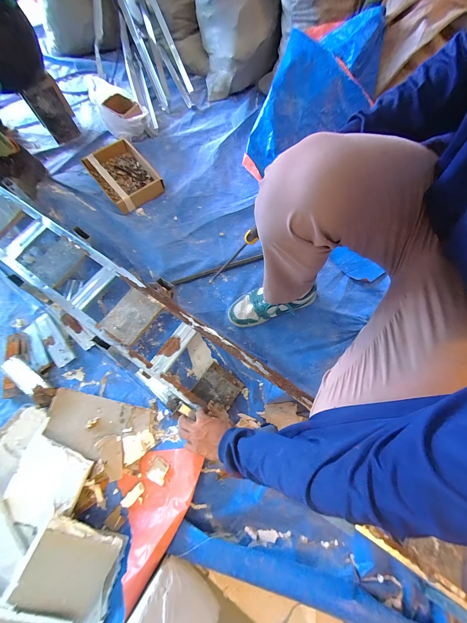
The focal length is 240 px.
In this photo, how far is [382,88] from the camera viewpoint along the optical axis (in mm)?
852

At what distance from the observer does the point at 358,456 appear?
0.845 ft

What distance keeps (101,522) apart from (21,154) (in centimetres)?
120.2

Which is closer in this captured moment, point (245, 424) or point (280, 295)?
point (280, 295)

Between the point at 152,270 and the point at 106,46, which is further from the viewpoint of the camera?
the point at 106,46

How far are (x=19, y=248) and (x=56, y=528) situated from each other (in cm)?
75.3

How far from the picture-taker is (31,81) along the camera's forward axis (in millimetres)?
830

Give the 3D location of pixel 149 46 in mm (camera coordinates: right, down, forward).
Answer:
(-351, -1103, 987)

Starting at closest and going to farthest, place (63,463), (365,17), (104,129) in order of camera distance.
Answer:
(63,463) < (365,17) < (104,129)

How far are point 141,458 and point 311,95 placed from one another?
1.324m

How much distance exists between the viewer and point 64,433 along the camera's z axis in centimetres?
60.6

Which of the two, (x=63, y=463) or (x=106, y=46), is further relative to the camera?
(x=106, y=46)

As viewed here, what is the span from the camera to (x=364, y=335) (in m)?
0.413

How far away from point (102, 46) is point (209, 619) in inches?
78.29

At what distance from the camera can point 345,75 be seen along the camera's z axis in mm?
850

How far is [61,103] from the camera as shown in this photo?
2.979ft

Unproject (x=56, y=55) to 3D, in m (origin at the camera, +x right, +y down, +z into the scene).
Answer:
(-0.887, -1.278, 1.187)

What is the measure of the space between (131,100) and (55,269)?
0.783m

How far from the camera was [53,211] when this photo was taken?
0.905 metres

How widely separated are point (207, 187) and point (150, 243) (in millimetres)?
326

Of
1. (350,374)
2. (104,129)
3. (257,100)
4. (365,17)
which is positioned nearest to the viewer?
(350,374)

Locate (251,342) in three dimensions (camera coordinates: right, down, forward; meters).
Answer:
(0.054, 0.095, 0.714)

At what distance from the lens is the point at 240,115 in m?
1.063
